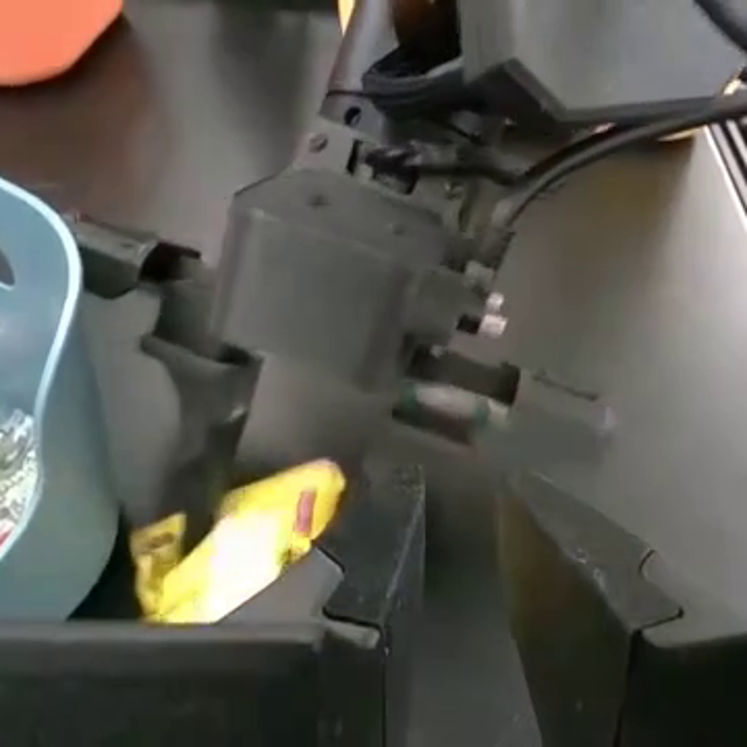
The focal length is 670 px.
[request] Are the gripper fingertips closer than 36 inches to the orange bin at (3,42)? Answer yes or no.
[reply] Yes
